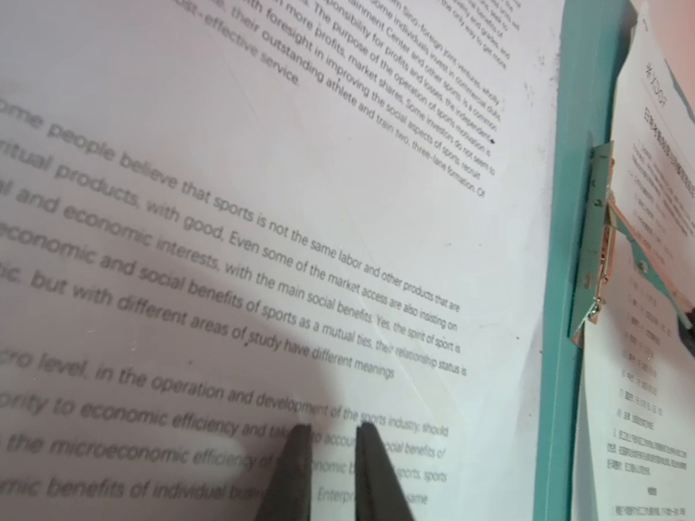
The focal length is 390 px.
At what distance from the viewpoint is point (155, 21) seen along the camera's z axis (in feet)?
0.260

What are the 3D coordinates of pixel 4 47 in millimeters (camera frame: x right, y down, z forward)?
(-62, -36, 64)

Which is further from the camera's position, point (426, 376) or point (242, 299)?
point (426, 376)

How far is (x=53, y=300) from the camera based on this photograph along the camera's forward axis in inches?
2.74

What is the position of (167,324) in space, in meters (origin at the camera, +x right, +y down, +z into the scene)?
(-0.039, 0.013, 0.082)

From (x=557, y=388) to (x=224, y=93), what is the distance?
0.177 m

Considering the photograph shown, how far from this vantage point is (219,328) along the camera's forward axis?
0.089 metres

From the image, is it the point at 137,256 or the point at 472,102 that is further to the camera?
the point at 472,102

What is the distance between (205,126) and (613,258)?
0.734 ft

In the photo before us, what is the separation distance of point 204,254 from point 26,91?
44 mm

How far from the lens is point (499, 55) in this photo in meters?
0.161

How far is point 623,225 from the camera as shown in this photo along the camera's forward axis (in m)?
0.224

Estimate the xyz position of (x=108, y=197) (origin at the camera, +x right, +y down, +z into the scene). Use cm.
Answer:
(-4.8, -1.2, 7.5)

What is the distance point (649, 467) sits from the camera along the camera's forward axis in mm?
240

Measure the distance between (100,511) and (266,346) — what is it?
0.140 feet

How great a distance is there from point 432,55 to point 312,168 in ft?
0.223

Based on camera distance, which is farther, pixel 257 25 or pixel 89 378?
pixel 257 25

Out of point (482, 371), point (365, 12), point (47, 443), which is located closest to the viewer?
point (47, 443)

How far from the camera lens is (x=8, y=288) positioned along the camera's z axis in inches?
2.58

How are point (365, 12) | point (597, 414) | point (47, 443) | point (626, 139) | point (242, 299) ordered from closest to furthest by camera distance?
point (47, 443)
point (242, 299)
point (365, 12)
point (597, 414)
point (626, 139)

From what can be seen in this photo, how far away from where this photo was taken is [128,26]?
0.076 meters

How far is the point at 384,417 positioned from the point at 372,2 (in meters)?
0.120

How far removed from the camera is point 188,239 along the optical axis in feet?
0.276
